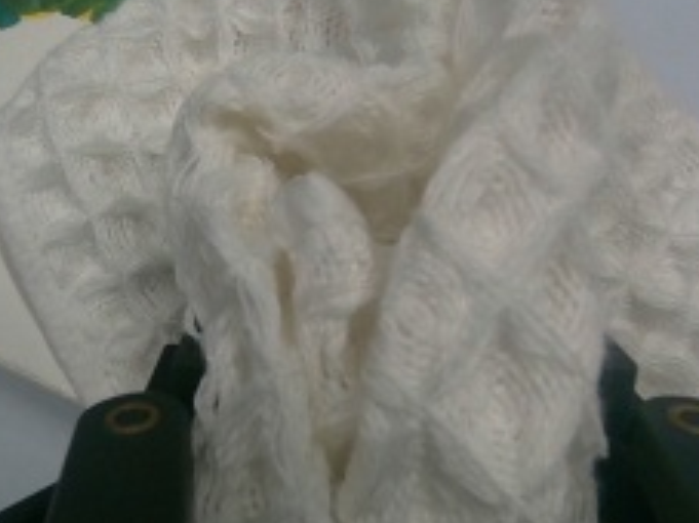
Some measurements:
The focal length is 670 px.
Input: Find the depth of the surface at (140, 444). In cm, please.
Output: Looks like 6.6 cm.
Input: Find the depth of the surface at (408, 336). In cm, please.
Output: Looks like 7.0 cm.
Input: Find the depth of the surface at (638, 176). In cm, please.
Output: Looks like 10.3 cm.
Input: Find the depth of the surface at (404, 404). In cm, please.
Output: Looks like 6.7 cm.
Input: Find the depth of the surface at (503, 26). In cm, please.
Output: Looks like 8.9 cm.
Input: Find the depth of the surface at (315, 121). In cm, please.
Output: Looks like 8.7 cm.
